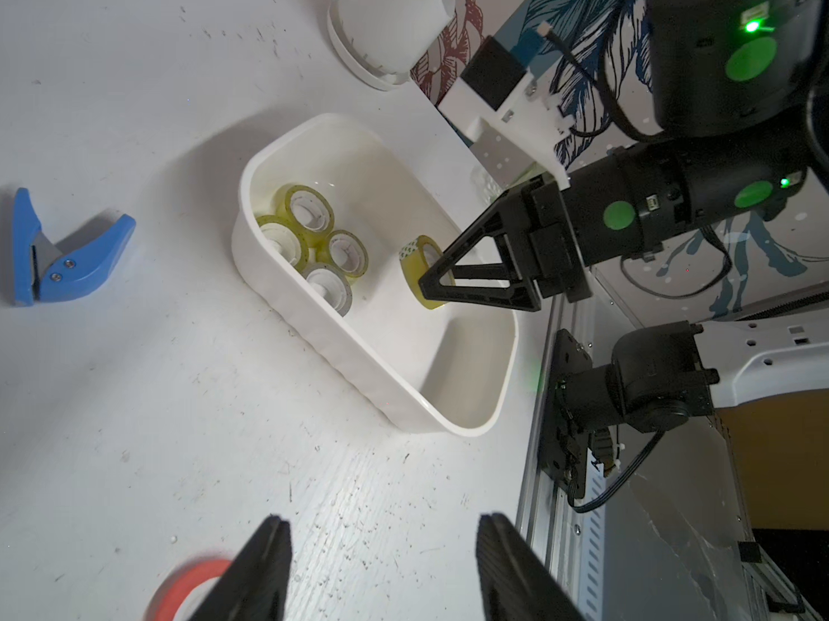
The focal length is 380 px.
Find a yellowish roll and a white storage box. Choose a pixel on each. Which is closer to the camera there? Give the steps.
Yellowish roll: pixel (302, 205), depth ≈ 31.6 cm
White storage box: pixel (429, 363), depth ≈ 35.8 cm
Depths: 31.6 < 35.8
Closer: yellowish roll
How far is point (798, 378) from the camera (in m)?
0.311
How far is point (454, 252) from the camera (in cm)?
25.1
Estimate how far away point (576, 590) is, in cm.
37.1
